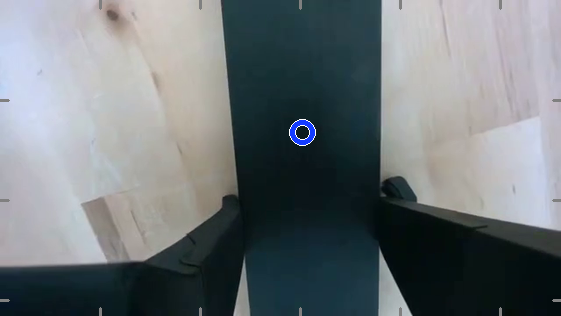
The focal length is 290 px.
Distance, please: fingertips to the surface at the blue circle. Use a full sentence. Right now, the surface at the blue circle is 3.5 cm from the gripper tips.
